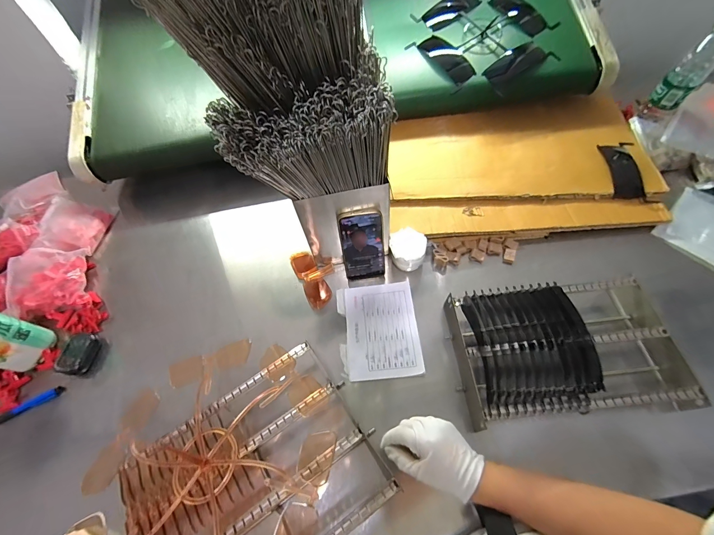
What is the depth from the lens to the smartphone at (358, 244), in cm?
56.7
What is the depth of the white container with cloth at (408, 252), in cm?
61.7
